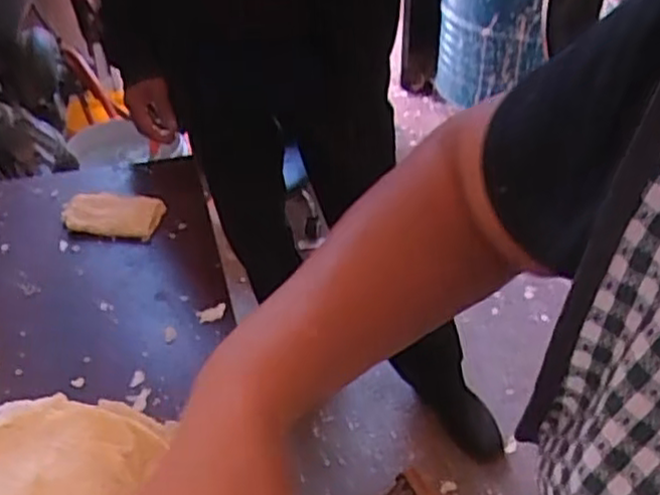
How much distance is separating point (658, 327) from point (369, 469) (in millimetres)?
1373

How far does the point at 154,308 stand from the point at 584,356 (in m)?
0.632

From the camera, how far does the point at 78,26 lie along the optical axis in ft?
8.527

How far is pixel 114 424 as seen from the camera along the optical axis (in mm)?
468

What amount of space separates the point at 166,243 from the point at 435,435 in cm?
87.0

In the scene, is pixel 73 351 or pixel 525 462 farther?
pixel 525 462

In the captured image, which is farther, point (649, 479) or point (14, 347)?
point (14, 347)

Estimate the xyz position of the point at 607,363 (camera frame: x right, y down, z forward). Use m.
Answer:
(0.084, 0.035, 0.224)

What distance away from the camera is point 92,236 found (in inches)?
35.87

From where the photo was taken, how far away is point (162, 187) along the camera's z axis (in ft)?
3.265

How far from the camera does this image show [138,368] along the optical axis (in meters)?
0.731

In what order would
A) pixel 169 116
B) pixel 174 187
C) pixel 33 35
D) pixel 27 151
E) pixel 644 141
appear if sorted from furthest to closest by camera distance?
pixel 33 35 > pixel 27 151 > pixel 169 116 > pixel 174 187 > pixel 644 141

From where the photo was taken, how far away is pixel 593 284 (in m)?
0.217

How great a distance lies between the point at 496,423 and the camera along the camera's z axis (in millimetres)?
1624

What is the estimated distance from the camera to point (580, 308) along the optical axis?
22.2cm

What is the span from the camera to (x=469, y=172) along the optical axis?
1.182ft

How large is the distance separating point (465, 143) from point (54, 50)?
1618mm

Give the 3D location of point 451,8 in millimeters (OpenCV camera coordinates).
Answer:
(380, -752, 2290)

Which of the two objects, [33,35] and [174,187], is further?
[33,35]

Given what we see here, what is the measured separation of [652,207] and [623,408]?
5.6cm

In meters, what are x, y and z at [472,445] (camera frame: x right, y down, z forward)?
(0.310, 0.432, 1.609)

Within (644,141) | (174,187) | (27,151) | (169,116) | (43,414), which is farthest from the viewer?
(27,151)

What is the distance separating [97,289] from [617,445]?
0.702 meters
